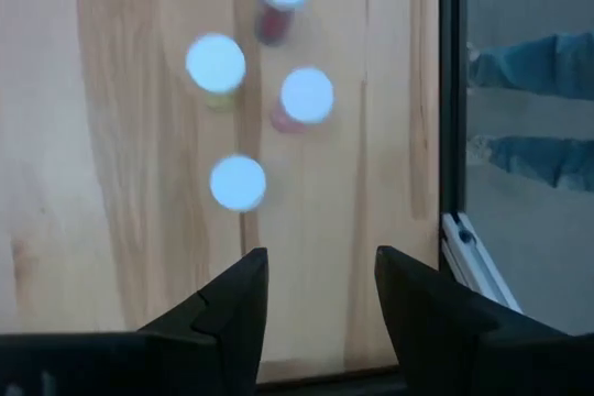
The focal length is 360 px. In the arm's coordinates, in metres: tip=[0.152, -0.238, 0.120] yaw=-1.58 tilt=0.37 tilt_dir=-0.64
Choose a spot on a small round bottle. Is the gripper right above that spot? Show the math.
Small round bottle: at (216, 65)
Going straight down, the gripper lands at: (263, 221)
Error right in the image ≈ -0.030 m
Error up in the image ≈ 0.079 m
Image right, in the arm's axes = (cos(yaw), sin(yaw)) = (cos(-1.58), sin(-1.58)) = (-0.009, -1.000)
Image up, in the arm's axes = (-sin(yaw), cos(yaw)) = (1.000, -0.009)
Move = error right * image right + error up * image up = -0.030 * (-0.009, -1.000) + 0.079 * (1.000, -0.009) = (0.079, 0.029) m
Goal = tip + move = (0.152, -0.238) + (0.079, 0.029) = (0.231, -0.209) m
Distance to move = sqrt(0.079^2 + 0.029^2) = 0.084 m
Lined up (within 0.02 m)? 0.084 >= 0.02, so no
